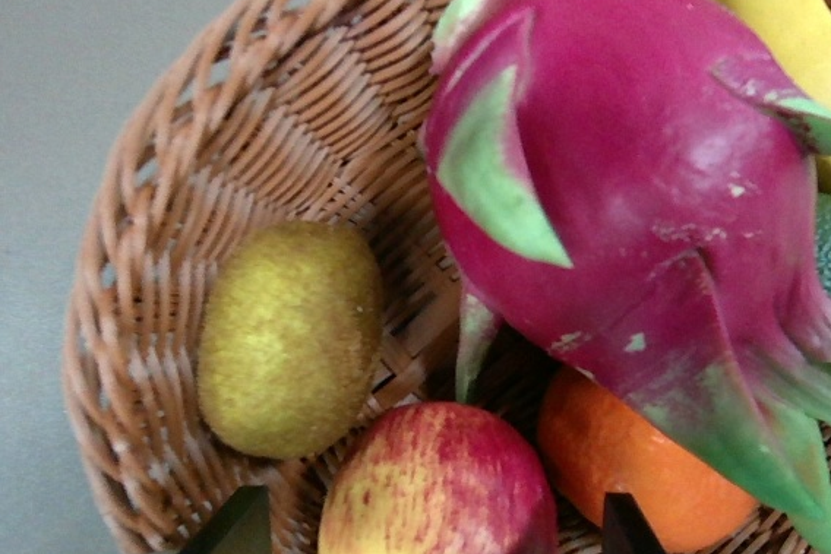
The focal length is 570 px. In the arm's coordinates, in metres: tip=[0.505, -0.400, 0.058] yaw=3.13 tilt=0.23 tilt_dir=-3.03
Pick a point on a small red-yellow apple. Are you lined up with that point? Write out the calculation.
Small red-yellow apple: at (436, 541)
Going straight down, the gripper lands at: (437, 524)
Gap right in the image ~ -0.003 m
Gap up in the image ~ 0.004 m
Image right, in the arm's axes = (cos(yaw), sin(yaw)) = (cos(3.13), sin(3.13)) = (-1.000, 0.012)
Image up, in the arm's axes = (-sin(yaw), cos(yaw)) = (-0.012, -1.000)
Move = gap right * image right + gap up * image up = -0.003 * (-1.000, 0.012) + 0.004 * (-0.012, -1.000) = (0.003, -0.004) m
Goal = tip + move = (0.505, -0.400) + (0.003, -0.004) = (0.508, -0.404) m
Length of the move = sqrt(0.003**2 + (-0.004)**2) = 0.005 m
Lined up (within 0.02 m)? 0.005 < 0.02, so yes
